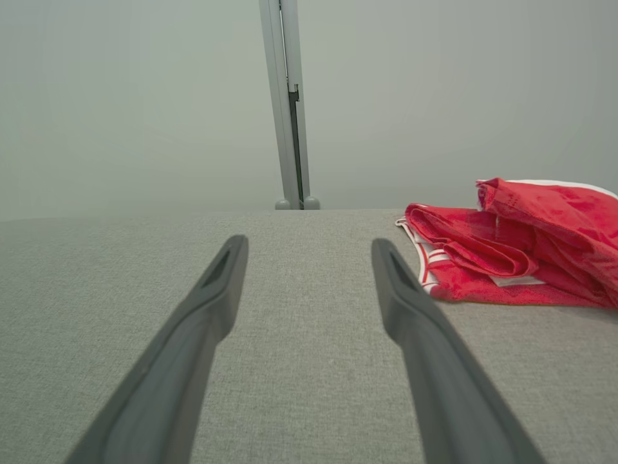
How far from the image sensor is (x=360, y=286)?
0.991ft

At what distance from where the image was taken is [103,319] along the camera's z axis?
0.289 meters

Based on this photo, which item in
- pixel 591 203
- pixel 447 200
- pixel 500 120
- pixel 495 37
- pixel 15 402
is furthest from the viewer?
pixel 447 200

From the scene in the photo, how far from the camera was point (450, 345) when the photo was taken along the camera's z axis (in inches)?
2.71

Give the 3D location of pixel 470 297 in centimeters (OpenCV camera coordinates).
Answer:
(14.2, 5.7, 27.4)

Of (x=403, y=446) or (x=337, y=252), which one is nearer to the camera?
(x=403, y=446)

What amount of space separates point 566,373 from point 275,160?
61.8 cm

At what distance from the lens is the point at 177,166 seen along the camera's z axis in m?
0.746

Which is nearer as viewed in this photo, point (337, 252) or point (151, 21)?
point (337, 252)

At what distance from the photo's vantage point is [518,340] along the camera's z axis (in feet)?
0.793

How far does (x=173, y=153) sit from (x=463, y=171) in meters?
0.657

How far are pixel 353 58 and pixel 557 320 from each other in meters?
0.543

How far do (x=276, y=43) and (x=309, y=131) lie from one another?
0.579 feet

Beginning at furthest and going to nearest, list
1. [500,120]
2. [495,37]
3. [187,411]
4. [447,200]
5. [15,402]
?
[447,200], [500,120], [495,37], [15,402], [187,411]

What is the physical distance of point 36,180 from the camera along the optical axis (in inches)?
32.34

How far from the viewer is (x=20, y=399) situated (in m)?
0.228

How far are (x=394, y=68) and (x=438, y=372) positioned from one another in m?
0.647

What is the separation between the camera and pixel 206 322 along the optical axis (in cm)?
7.3

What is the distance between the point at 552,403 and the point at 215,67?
27.72 inches

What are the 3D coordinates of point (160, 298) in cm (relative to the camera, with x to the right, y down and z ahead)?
(-14.6, 6.5, 30.8)

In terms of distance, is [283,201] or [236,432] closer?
[236,432]

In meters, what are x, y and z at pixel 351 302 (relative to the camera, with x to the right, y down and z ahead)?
(0.038, 0.063, 0.285)

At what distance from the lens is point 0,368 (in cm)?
25.2
